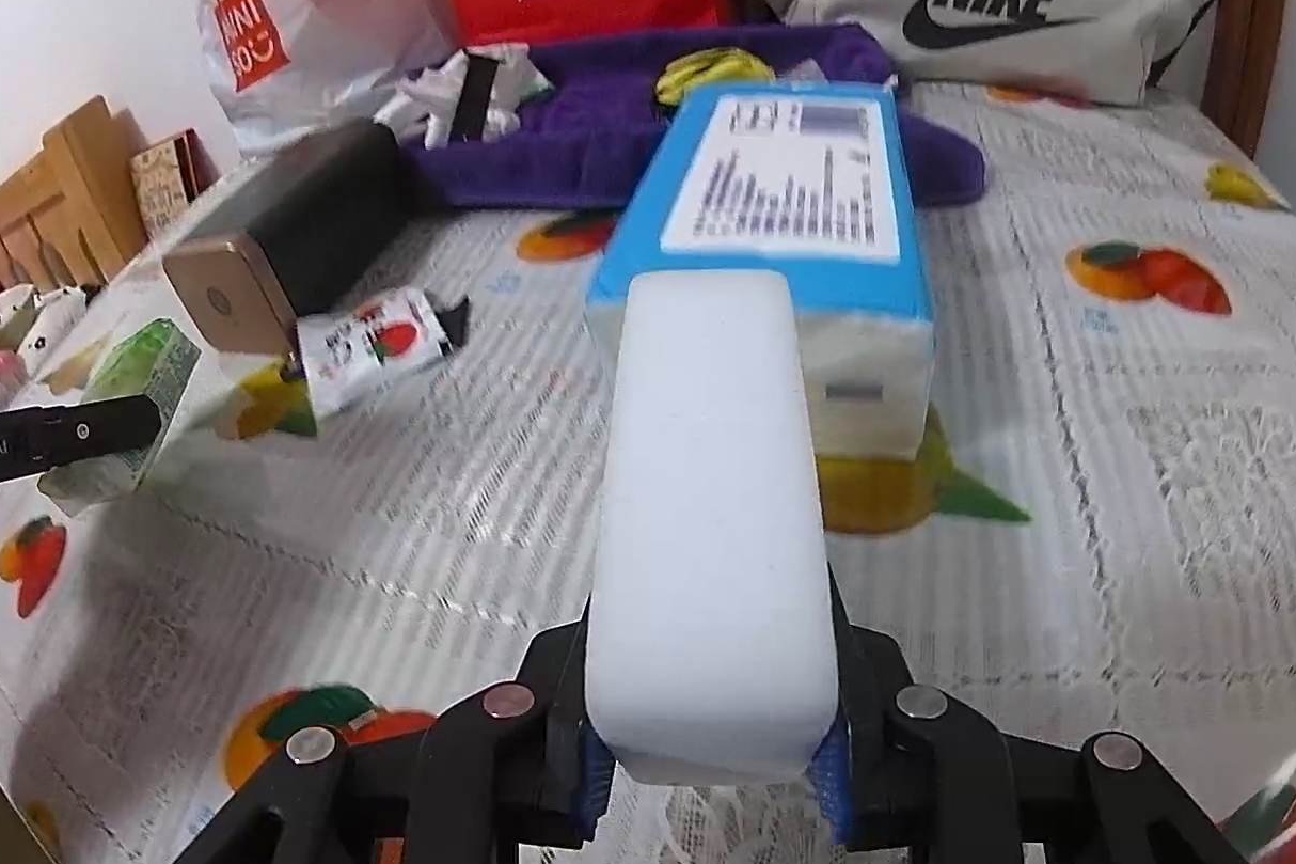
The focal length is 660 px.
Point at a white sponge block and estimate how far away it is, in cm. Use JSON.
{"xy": [710, 678], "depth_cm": 7.9}
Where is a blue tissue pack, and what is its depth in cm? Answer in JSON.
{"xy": [763, 176], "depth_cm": 19.6}
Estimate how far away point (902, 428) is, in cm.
17.9
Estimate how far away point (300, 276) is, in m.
0.253
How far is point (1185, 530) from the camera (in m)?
0.155
